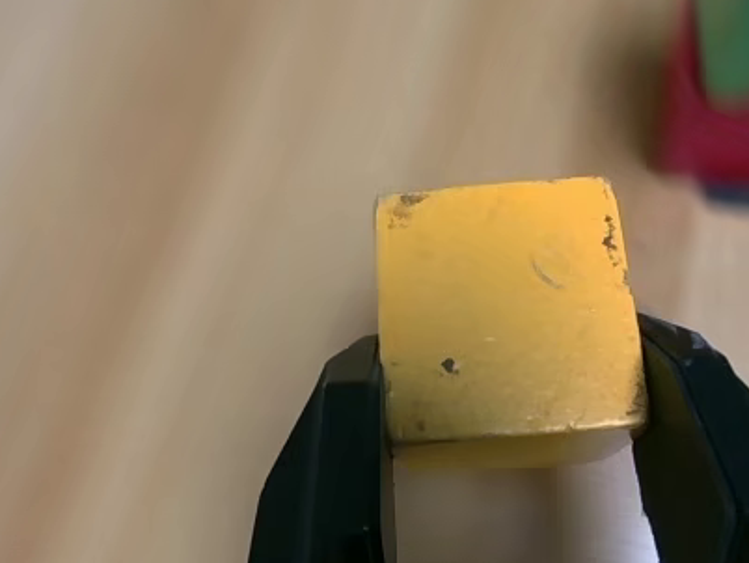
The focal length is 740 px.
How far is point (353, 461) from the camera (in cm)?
9.4
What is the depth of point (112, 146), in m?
0.227
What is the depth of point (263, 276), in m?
0.204
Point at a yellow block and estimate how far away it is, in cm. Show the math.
Location: (509, 332)
Edges: (381, 339), (634, 312)
Size in the image = sqrt((634 - 381)^2 + (339 - 312)^2) = 254 px
Physical size ≈ 4.0 cm
Distance = focal length * physical size / size in the image = 740 * 4.0 / 254 = 11.7 cm
